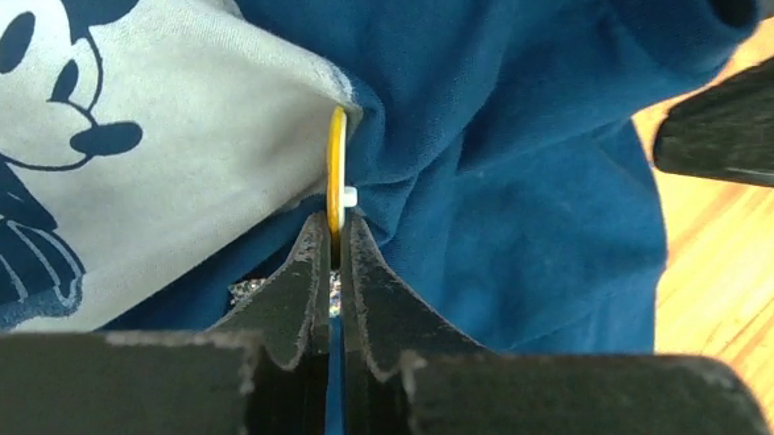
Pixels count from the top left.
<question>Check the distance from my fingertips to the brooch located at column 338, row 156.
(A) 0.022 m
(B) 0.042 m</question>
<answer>(A)</answer>
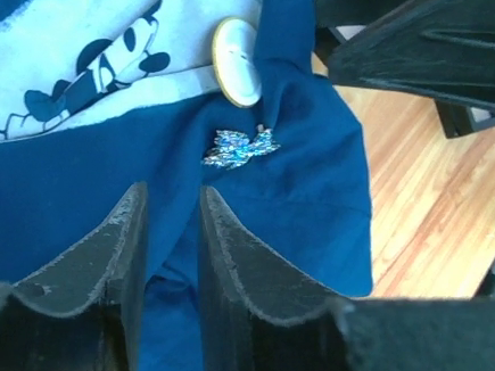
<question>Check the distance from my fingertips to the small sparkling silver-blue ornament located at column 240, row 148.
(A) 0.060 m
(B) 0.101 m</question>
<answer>(B)</answer>
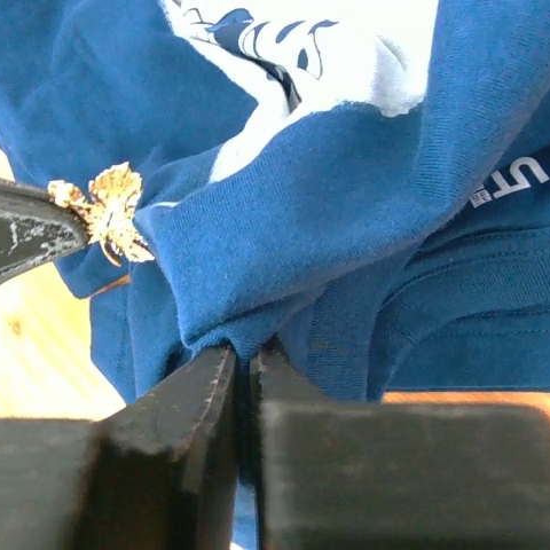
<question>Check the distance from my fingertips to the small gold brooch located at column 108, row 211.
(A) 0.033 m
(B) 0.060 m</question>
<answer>(B)</answer>
